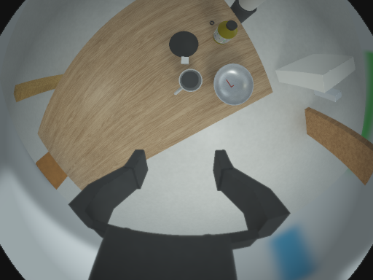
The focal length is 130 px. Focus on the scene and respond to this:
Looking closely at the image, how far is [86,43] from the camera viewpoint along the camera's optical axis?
0.35 meters

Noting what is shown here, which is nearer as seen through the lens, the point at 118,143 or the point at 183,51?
the point at 183,51

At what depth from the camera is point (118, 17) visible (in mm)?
318

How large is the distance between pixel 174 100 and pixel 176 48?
0.20 metres

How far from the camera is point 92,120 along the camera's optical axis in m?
0.52

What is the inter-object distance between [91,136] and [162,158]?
118.4 centimetres

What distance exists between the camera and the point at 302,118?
4.589ft

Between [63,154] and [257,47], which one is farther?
[257,47]

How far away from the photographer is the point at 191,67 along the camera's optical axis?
1.411ft

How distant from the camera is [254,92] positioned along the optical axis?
1.520 ft

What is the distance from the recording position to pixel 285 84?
47.96 inches

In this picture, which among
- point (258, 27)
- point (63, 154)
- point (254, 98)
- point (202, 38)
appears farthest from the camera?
point (258, 27)

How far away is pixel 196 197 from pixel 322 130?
7.128ft

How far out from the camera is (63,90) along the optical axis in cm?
43.9

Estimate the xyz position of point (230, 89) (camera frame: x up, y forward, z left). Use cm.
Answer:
(19.2, 46.0, -16.7)

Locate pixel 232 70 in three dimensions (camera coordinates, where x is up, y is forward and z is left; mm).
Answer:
(253, 418, -166)

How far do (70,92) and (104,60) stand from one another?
0.865 ft
